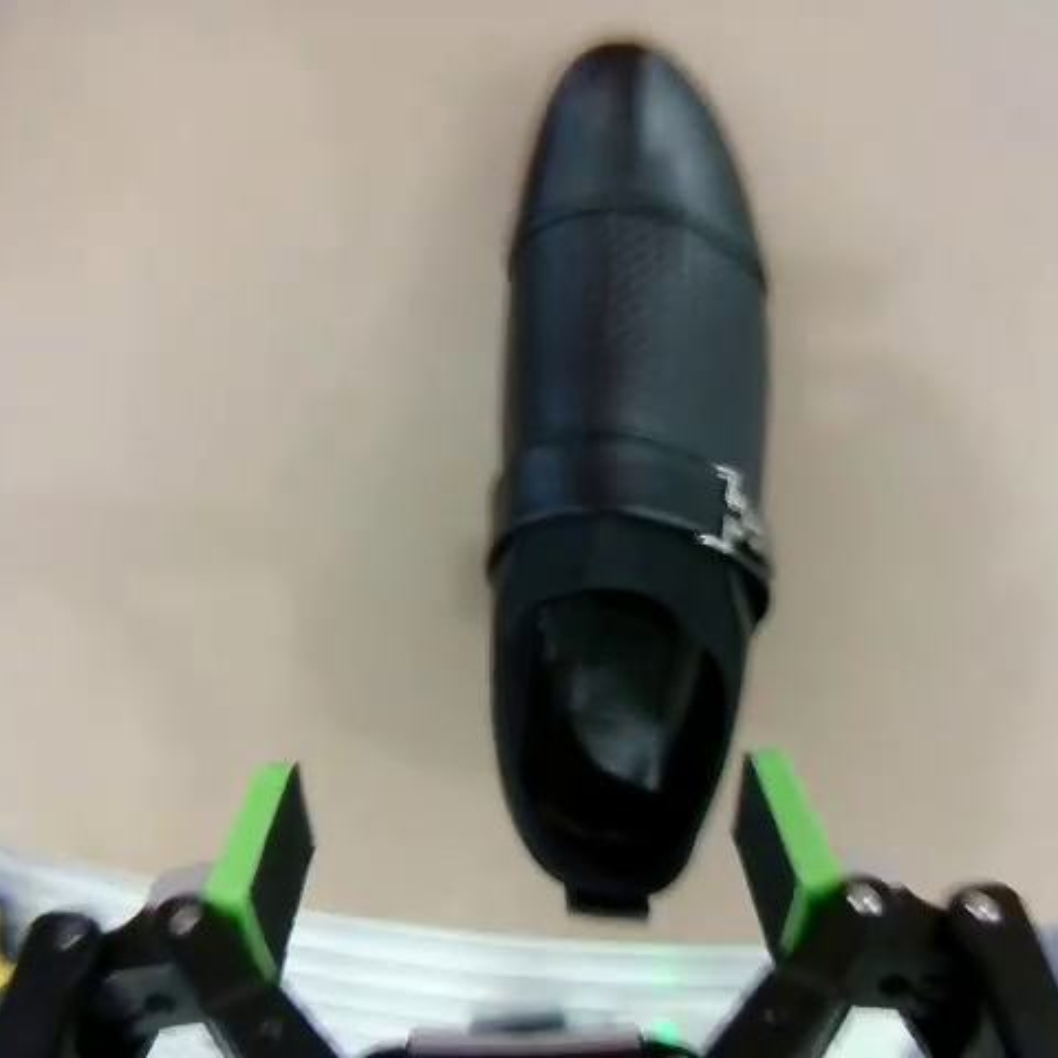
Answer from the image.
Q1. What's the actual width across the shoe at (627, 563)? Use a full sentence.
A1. The real-world width of the shoe at (627, 563) is close to 7.3 cm.

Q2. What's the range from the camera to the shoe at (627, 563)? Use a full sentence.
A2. The picture puts the shoe at (627, 563) at a depth of 18.4 cm.

